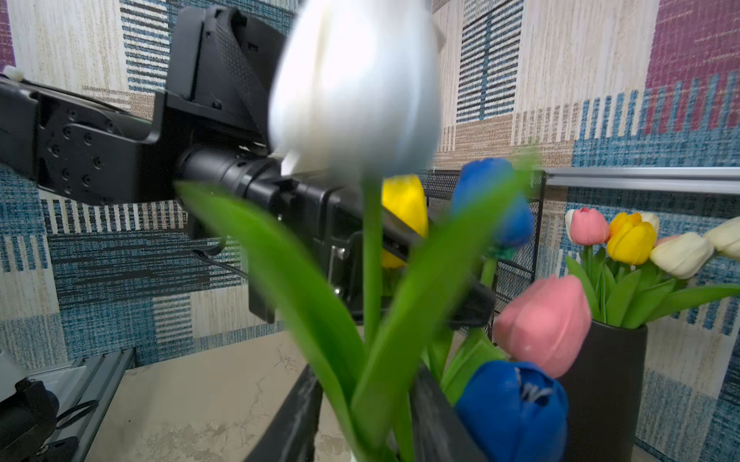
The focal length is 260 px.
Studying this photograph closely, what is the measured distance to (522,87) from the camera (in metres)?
0.537

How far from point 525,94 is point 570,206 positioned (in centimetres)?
23.1

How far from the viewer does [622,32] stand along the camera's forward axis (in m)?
0.401

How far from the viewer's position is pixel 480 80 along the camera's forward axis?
62.2 centimetres

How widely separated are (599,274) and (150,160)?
1.512ft

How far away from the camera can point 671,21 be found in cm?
35.8

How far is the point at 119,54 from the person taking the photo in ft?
1.578

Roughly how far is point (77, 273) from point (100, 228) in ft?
0.306

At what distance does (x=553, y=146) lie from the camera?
1.639 ft

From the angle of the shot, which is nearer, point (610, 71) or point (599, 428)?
point (599, 428)

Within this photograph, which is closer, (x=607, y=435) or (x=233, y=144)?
(x=233, y=144)

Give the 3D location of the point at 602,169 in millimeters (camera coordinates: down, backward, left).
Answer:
(-84, -401, -365)

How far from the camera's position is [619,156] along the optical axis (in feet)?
1.378

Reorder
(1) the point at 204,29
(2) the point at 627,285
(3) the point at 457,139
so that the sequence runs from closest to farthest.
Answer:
(1) the point at 204,29
(2) the point at 627,285
(3) the point at 457,139

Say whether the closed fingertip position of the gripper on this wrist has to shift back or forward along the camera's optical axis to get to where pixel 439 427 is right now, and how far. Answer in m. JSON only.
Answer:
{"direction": "back", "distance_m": 0.030}

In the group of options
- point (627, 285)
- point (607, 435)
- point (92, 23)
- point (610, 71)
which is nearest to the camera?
point (627, 285)

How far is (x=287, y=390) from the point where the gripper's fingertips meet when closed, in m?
0.464

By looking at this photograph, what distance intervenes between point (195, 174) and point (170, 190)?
2.9 cm

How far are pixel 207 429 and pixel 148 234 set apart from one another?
0.385 m

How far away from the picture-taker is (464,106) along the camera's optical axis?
0.667 metres

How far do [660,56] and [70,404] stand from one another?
1040 millimetres

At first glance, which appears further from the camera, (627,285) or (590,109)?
(590,109)

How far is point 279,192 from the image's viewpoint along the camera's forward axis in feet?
0.348

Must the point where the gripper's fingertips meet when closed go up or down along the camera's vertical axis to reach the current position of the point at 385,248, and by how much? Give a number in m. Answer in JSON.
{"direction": "up", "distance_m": 0.042}

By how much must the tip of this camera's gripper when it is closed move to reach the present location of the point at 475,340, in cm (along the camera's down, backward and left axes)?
(-0.6, -1.5, -4.7)

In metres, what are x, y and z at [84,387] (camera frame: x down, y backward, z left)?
(0.267, -0.466, 0.505)

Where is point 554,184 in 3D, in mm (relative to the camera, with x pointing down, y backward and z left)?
(-73, -463, -334)
